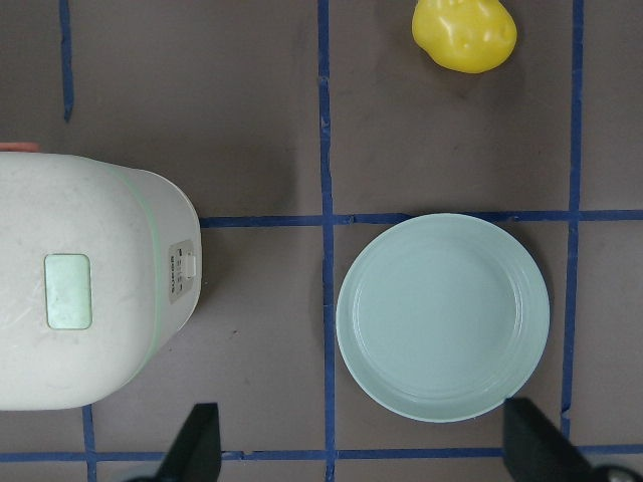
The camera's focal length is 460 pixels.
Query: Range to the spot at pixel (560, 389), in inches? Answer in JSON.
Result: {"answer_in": 18.7}
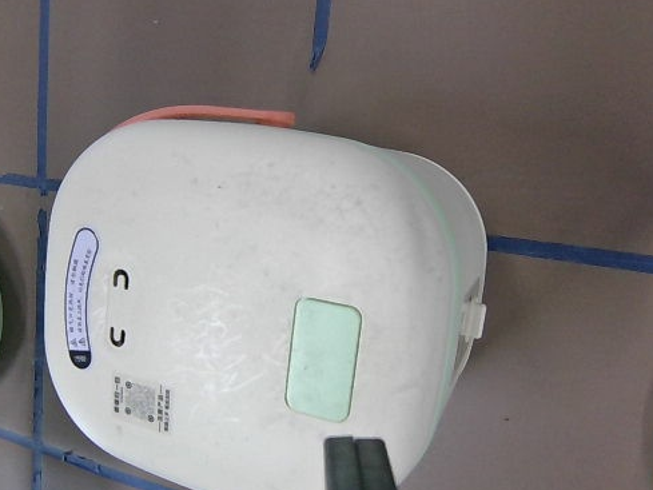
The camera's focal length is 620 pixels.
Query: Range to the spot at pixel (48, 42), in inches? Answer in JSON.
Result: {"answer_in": 19.6}
